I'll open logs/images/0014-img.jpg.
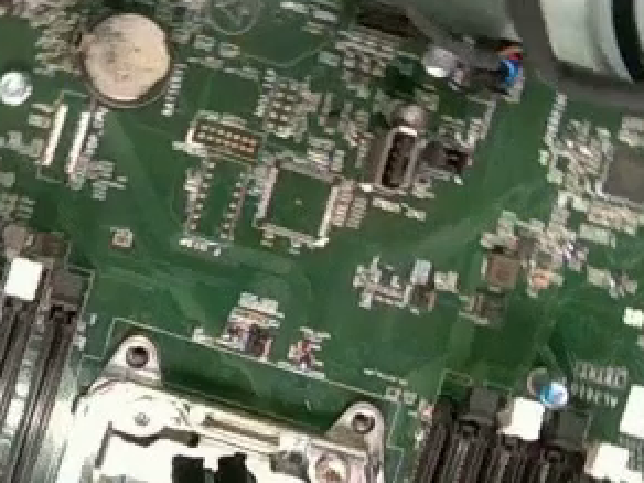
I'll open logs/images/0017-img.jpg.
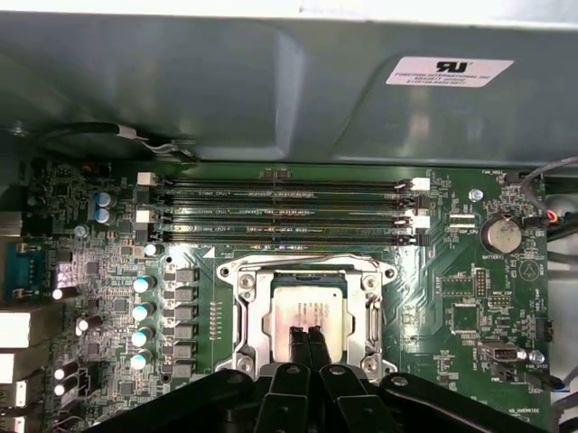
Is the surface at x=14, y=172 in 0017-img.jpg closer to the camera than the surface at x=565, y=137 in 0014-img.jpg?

Yes

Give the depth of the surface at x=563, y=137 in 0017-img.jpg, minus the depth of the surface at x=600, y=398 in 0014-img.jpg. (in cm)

-6.7 cm

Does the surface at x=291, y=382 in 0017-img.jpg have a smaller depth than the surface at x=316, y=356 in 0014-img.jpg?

Yes

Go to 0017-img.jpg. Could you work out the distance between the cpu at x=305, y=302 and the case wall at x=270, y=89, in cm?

12.0 cm

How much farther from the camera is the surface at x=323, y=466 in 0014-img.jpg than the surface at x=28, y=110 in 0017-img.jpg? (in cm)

7.4 cm

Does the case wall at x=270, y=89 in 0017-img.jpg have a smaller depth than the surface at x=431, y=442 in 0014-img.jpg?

Yes

